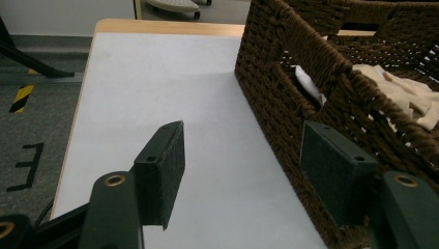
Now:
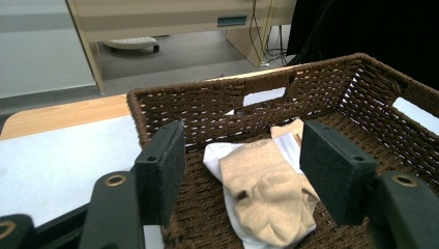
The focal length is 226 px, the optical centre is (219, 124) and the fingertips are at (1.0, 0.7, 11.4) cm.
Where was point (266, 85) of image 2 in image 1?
[367, 15]
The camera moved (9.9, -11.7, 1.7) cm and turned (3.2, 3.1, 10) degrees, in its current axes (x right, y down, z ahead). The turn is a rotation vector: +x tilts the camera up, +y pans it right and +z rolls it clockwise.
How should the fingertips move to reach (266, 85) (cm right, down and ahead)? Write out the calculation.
Match in image 1: (367, 15)
Lens distortion: small
With the camera's turn undone = (367, 15) rotated by (-3.2, -3.1, -10) degrees = (328, 12)
Shift in y = 12 - 85 = -73 px
Pixels from centre = 12 - 124 = -112 px
Depth = (focal length * move down - pixels from centre * move ahead) / shift = (226 * (-11.7) - (-112) * 1.7) / (-73) = (-2644.2 - (-190.4)) / (-73) = -2453.8 / (-73) = 33.6 cm
Right of the camera = (x - centre x) * depth / focal length = (266 - 219) * 33.6 / 226 = 7.0 cm
Down from the camera = (y - centre y) * depth / focal length = (85 - 124) * 33.6 / 226 = -5.8 cm
From the fingertips = (right, down, depth) - fingertips = (7.0, -5.8, 33.6) - (1.0, 0.7, 11.4) = (6.0, -6.5, 22.2) cm
Would the fingertips close on that exact spot? no
